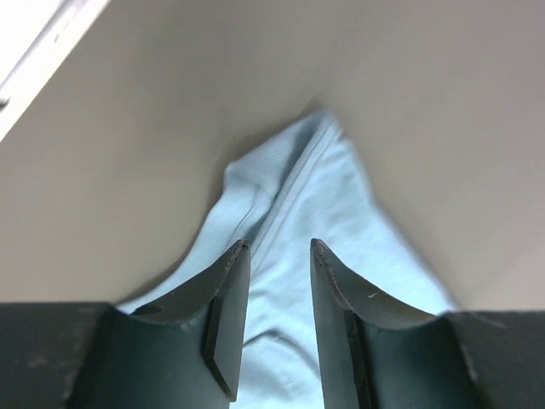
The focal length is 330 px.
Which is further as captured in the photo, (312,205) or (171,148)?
(312,205)

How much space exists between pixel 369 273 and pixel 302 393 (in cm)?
10.7

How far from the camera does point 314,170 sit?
19.6cm

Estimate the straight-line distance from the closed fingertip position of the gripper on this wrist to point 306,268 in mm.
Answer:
81

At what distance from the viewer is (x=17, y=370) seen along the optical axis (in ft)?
0.099

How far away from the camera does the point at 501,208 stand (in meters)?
0.246

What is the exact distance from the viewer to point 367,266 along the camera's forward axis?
0.756 feet

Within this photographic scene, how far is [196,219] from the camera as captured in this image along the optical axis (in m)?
0.198

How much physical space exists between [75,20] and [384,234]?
0.212m

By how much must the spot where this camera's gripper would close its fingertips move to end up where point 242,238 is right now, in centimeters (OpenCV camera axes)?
(-2.2, 0.1, 5.4)

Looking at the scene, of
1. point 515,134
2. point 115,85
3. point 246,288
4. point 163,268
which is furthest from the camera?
point 515,134

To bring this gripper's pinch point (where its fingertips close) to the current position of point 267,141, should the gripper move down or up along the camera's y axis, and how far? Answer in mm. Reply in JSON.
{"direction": "up", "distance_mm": 55}

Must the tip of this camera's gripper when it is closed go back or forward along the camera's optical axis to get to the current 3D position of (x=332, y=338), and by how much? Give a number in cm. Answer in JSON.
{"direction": "back", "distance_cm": 6.7}

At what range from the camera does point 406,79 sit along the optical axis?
0.198 meters

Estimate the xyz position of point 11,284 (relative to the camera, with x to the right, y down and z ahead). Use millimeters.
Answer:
(-153, 45, 189)

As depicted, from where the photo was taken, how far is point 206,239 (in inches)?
7.84

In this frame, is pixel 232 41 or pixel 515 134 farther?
pixel 515 134

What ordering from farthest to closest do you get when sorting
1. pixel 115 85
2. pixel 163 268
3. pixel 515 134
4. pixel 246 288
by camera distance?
1. pixel 515 134
2. pixel 163 268
3. pixel 115 85
4. pixel 246 288

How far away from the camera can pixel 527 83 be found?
0.217m

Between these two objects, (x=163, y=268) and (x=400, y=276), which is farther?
(x=400, y=276)

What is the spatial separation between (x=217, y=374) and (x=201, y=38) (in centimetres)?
15.8

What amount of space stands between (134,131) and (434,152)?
0.607 feet

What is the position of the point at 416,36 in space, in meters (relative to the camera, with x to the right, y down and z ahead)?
(0.081, -0.098, 0.191)

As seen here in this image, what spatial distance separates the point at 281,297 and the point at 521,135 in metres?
0.201

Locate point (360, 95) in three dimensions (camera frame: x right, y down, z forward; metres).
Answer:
(0.049, -0.065, 0.195)

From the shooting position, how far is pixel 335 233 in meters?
0.219

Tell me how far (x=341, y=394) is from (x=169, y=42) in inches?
6.73
